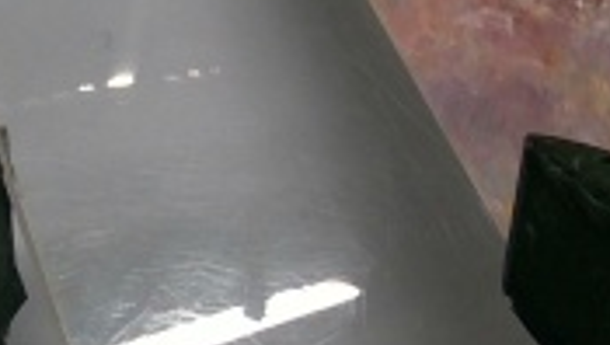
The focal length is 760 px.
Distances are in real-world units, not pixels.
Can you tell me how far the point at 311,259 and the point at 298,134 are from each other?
0.03m

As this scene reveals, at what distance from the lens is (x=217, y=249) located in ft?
0.43

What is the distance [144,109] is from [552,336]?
8.0 cm

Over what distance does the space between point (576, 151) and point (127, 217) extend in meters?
0.07

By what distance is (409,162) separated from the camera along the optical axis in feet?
0.55

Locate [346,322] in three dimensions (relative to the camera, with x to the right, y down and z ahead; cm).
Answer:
(0.7, 2.6, 13.5)

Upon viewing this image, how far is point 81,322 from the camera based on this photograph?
0.12 meters

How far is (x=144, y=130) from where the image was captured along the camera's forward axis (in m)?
0.14

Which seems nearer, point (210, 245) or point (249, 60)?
point (210, 245)

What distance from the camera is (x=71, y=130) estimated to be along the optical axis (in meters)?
0.13

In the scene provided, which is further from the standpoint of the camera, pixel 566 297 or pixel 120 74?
pixel 120 74

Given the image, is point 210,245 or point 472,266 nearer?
point 210,245

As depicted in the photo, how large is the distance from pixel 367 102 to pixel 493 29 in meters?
0.04

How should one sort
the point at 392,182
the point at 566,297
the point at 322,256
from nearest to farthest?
the point at 566,297
the point at 322,256
the point at 392,182

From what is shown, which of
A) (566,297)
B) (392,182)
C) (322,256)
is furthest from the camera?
(392,182)

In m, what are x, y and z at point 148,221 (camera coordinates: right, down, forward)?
(-0.028, 0.009, 0.131)

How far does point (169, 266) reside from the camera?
0.419 ft

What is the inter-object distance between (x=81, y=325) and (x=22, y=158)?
1.17 inches

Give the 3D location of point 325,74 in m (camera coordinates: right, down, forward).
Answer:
(0.004, -0.021, 0.164)

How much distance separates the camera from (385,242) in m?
0.15

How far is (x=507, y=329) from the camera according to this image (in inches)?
6.20

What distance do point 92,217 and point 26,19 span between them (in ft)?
0.12

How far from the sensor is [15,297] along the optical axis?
9.6 cm
